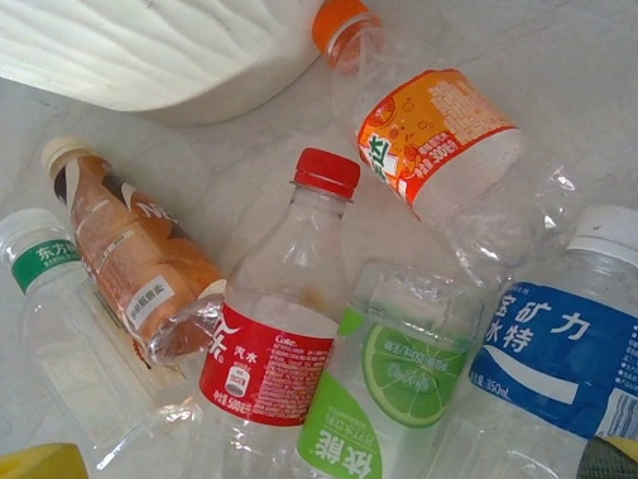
> Which way, left or right, should the orange-labelled bottle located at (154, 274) be dragged across the image to reach the red label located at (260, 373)?
Right.
> In the image, should the orange-labelled bottle move up or down to reach the red label?
Down.
